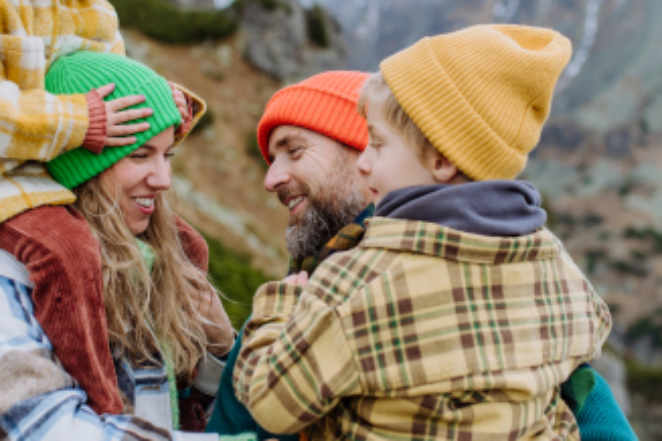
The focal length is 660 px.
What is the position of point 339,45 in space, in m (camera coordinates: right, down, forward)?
(0.33, -7.45, 27.30)

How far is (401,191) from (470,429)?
59 centimetres

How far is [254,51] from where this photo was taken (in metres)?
22.5

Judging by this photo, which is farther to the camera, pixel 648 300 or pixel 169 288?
pixel 648 300

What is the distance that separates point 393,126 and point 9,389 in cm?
115

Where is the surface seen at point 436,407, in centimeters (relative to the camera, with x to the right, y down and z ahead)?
(23, 41, 151)

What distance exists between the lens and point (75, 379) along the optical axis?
1.59 metres

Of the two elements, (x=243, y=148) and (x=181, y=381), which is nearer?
(x=181, y=381)

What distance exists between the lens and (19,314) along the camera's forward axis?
155 centimetres

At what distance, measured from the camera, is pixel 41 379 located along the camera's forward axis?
1.48m

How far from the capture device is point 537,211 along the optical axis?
5.74 feet

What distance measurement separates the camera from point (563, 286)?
1.76 metres

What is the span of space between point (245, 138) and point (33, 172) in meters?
18.9

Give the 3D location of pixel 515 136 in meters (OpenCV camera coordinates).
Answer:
(0.49, -0.23, 1.77)

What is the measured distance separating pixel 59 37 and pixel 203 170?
655 inches

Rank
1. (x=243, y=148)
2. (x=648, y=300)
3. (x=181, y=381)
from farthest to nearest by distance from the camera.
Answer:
(x=648, y=300) > (x=243, y=148) > (x=181, y=381)

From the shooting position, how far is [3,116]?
5.37 feet

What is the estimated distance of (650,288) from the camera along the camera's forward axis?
250 ft

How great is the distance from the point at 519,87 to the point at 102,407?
1.34 meters

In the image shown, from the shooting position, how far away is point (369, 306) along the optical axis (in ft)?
4.93

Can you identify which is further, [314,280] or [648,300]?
[648,300]

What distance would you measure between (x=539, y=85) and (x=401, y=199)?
1.63 ft

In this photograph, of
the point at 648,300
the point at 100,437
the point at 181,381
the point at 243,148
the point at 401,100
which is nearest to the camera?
the point at 100,437
